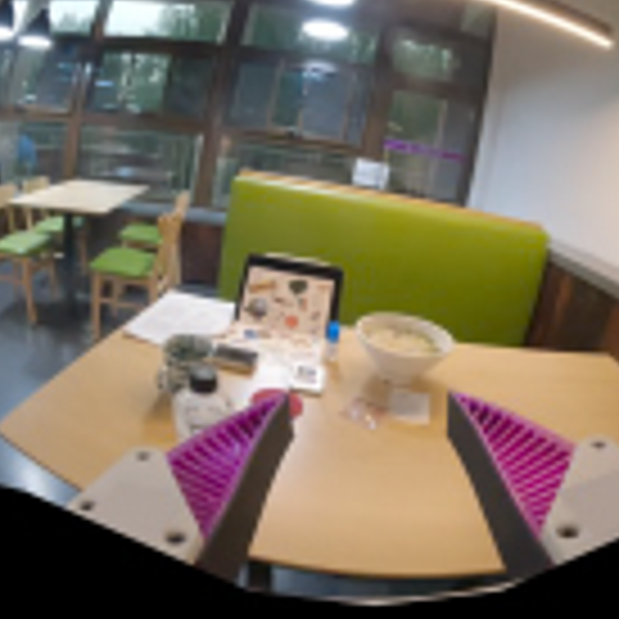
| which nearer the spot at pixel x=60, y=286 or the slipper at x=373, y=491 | Not visible |
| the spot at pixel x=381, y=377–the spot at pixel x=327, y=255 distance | 0.80 m |
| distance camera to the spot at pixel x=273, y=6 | 2.66 m |
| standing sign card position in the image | x=286, y=300 |
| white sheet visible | Yes |
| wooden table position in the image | x=377, y=494 |
